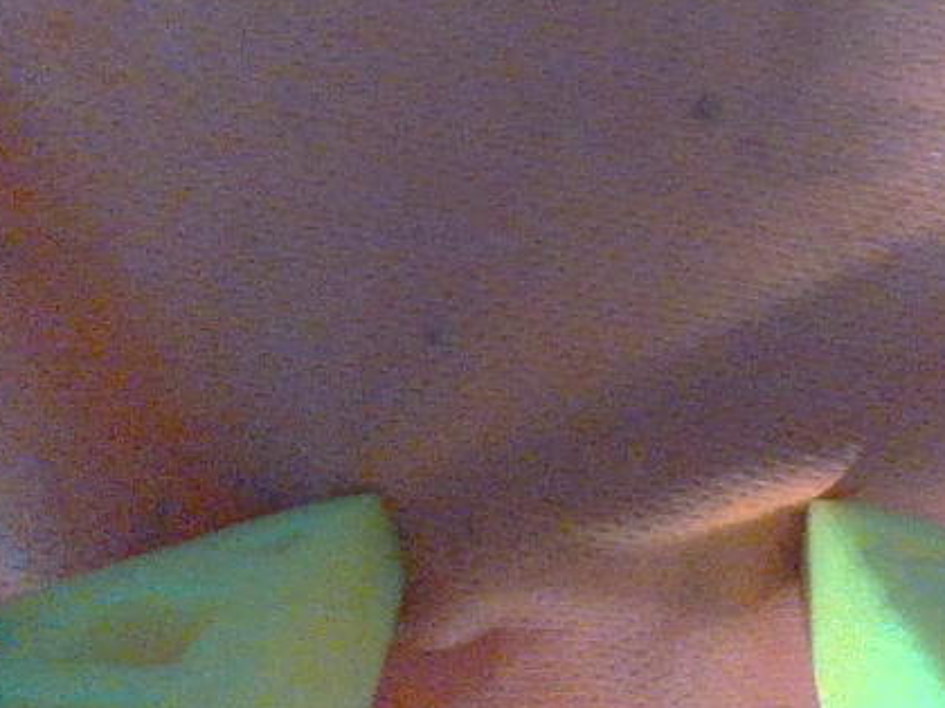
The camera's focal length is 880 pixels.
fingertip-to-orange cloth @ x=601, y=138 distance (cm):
4.4
